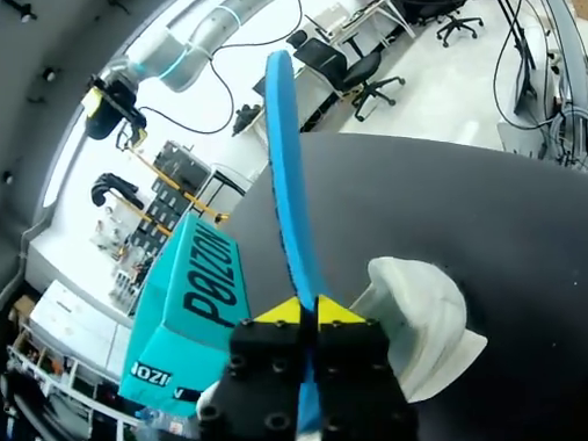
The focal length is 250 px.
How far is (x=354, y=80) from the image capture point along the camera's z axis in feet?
6.26

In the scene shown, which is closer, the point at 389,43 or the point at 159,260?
the point at 159,260

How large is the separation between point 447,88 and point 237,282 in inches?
79.87

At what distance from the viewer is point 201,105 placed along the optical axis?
2.53 meters

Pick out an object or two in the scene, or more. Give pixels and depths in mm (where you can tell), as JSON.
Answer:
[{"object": "shoe", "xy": [422, 313], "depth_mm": 119}, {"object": "insole", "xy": [283, 186]}]

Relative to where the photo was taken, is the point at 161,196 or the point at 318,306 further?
the point at 161,196

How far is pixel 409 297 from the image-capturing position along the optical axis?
120 millimetres

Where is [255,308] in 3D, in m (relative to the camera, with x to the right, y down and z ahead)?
(-0.070, 0.158, 0.417)

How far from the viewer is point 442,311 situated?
0.12 m

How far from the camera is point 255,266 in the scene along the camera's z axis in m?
0.51

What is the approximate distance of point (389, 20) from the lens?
109.16 inches

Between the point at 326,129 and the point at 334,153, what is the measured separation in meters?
2.44

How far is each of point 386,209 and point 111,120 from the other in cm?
46.1

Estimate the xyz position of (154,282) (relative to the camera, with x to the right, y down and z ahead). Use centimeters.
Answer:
(-42.5, 19.2, 64.3)

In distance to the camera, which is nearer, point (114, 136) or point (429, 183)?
point (429, 183)

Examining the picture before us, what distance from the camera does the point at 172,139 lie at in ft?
8.35

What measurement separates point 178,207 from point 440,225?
106.98 inches

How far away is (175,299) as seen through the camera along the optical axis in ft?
1.02
